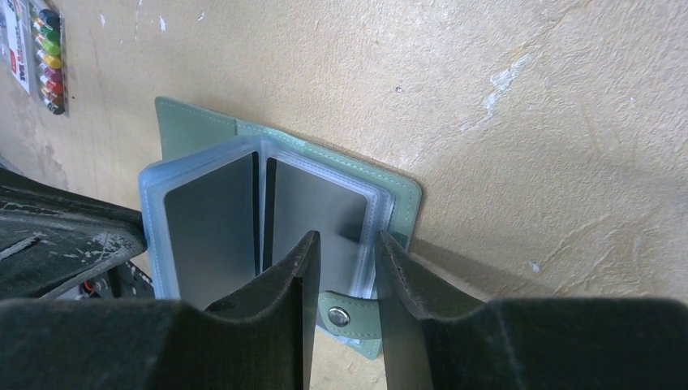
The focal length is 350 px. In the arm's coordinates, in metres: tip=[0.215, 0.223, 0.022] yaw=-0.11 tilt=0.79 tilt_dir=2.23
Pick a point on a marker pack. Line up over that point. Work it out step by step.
Marker pack: pixel (32, 20)
Going straight down, the gripper lands at: (354, 232)
Error right in the image ≈ -0.292 m
Error up in the image ≈ 0.101 m
Image right, in the arm's axes = (cos(yaw), sin(yaw)) = (cos(-0.11), sin(-0.11)) = (0.994, -0.110)
Image up, in the arm's axes = (-sin(yaw), cos(yaw)) = (0.110, 0.994)
Move = error right × image right + error up × image up = -0.292 × (0.994, -0.110) + 0.101 × (0.110, 0.994) = (-0.279, 0.133) m
New position = tip + move = (0.215, 0.223) + (-0.279, 0.133) = (-0.064, 0.356) m
Distance to move = √((-0.279)² + 0.133²) = 0.309 m
Lined up to begin with (within 0.02 m)? 0.309 ≥ 0.02, so no
